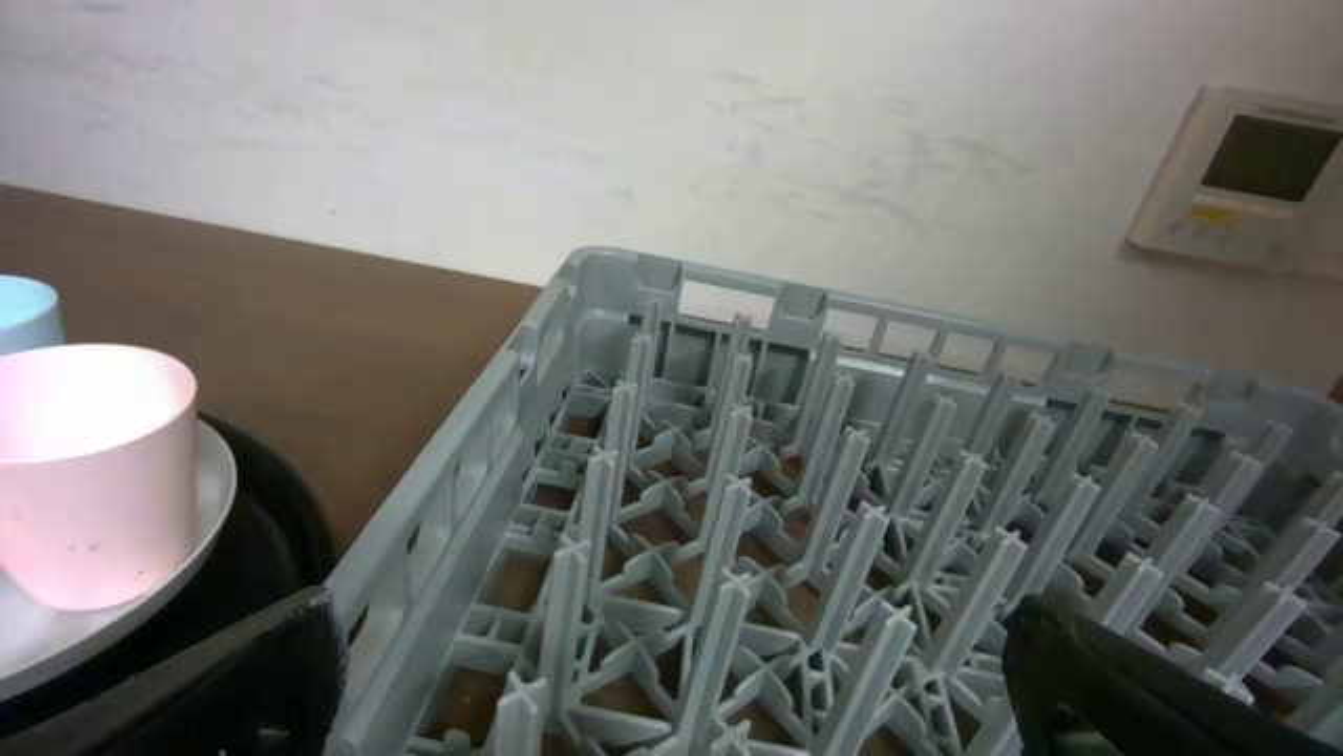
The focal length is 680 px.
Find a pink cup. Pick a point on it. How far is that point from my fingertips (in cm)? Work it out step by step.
Where the fingertips would meet: at (664, 625), depth ≈ 9.5 cm
Pink cup: at (95, 397), depth ≈ 27.3 cm
Ahead = object depth - fingertip depth = 27.3 - 9.5 = 17.8 cm
Right of the fingertips ≈ -23.1 cm
Down from the fingertips ≈ -2.6 cm
Distance = √(ahead² + right² + down²) = √(17.8² + (-23.1)² + (-2.6)²) = 29.3 cm
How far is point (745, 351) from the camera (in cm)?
44.2
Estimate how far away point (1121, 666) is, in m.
0.071
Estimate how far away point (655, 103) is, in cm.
54.9
